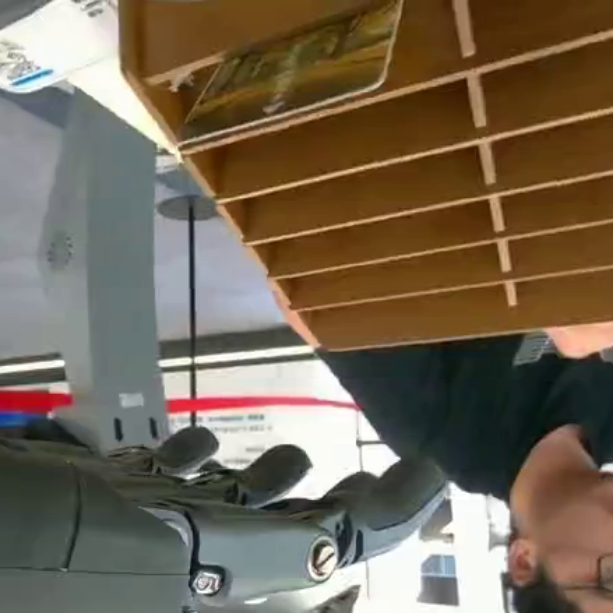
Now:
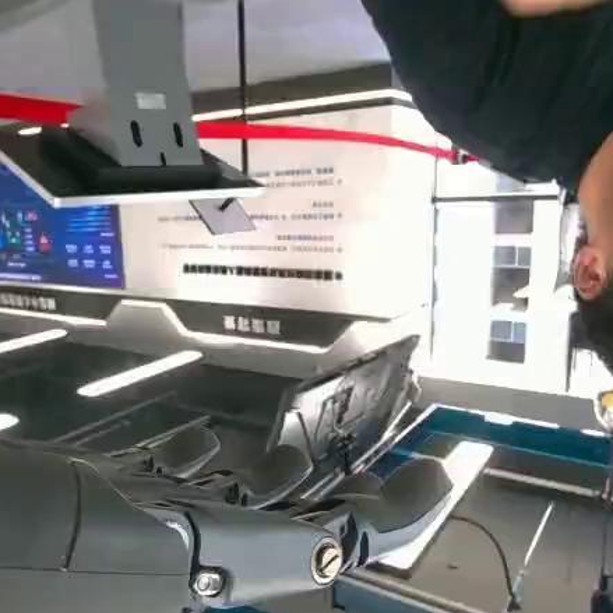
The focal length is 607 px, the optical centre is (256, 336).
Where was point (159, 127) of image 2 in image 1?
[138, 423]
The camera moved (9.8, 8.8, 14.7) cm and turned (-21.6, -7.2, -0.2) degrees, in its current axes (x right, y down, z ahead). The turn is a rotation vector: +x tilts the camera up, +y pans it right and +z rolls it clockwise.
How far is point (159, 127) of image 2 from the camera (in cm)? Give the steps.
In image 1: (138, 423)
Lens distortion: small
Without the rotation = (138, 423) rotated by (21.6, 7.2, 0.2) degrees = (215, 191)
Disparity in y = 191 - 127 = 64 px
Pixels from centre = 191 - 336 = -145 px
Depth = (focal length · move down - pixels from centre · move ahead) / disparity = (607 · 8.8 - (-145) · 14.7) / 64 = (5341.6 - (-2131.5)) / 64 = 7473.1 / 64 = 116.8 cm
